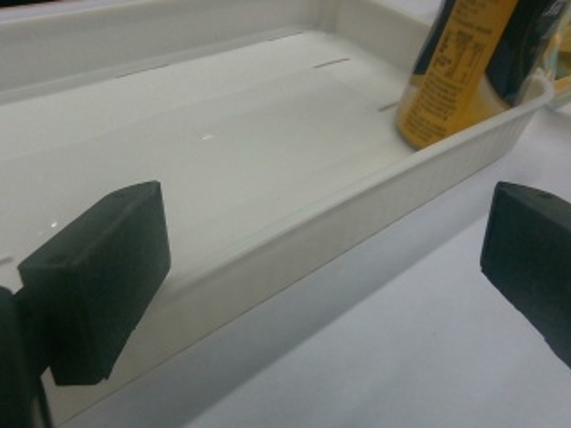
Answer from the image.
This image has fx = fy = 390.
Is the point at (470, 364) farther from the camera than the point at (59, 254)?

Yep

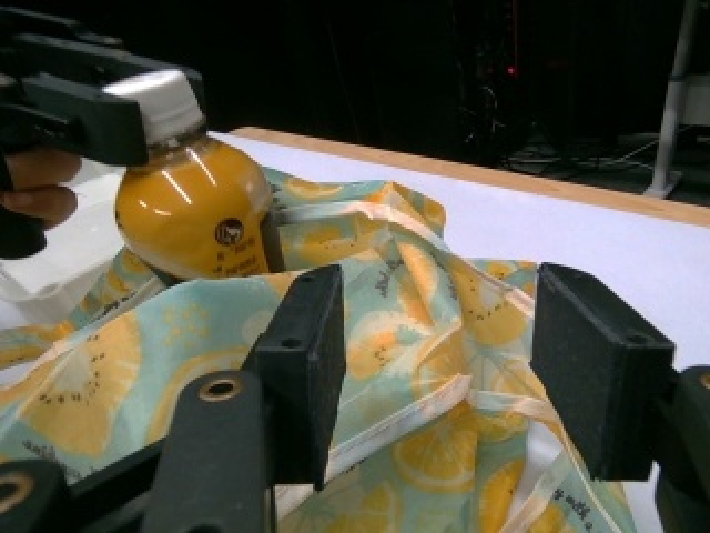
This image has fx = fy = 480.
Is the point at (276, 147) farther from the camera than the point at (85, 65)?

Yep

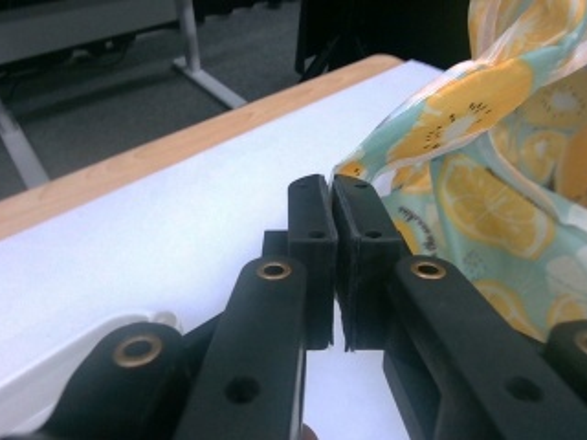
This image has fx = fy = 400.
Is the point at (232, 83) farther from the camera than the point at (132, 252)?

Yep

